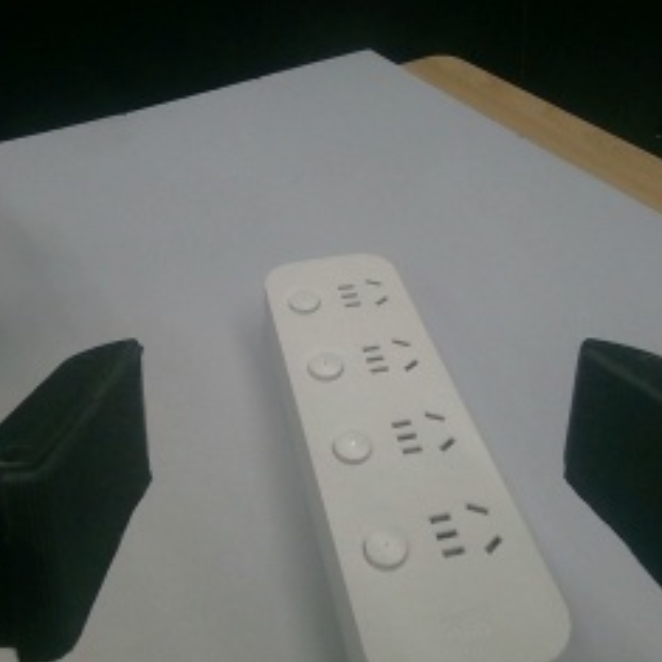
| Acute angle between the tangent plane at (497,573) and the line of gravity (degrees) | 89 |
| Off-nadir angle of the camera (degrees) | 45 |
